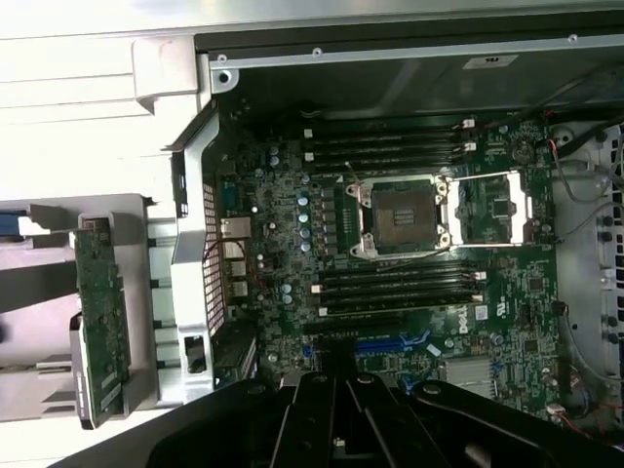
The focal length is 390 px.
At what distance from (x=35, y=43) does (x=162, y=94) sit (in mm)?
270

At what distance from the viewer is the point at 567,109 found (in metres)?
0.355

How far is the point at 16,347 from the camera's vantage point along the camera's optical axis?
0.360m

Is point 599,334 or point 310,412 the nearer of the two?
point 310,412

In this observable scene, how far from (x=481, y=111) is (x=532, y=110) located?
48 mm

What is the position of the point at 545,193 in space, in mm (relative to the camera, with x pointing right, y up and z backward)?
(219, 42, -355)

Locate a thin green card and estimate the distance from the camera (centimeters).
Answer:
(101, 327), 30.9 centimeters

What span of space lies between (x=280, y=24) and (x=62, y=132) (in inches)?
9.18

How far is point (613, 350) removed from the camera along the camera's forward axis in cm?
37.1

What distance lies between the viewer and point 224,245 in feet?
1.057

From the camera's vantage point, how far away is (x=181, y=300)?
202 millimetres

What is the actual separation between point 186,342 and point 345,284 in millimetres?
177

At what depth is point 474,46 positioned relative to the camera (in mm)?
203

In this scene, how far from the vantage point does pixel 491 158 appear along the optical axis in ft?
1.158

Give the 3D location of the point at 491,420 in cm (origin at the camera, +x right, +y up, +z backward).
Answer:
(4.2, -4.2, -8.8)

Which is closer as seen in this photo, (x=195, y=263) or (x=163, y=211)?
(x=195, y=263)

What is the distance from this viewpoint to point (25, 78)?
36.3 centimetres

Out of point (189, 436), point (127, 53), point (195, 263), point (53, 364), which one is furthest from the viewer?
point (127, 53)

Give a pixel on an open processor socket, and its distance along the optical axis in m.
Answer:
(405, 214), 0.351 m
